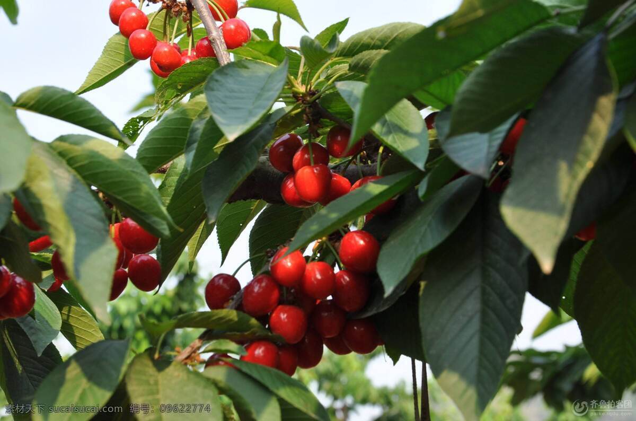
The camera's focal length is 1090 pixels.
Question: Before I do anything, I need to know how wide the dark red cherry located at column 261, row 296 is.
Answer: around 0.8 in

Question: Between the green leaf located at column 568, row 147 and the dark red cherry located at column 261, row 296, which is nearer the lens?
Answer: the green leaf

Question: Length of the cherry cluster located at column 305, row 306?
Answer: around 4.0 in

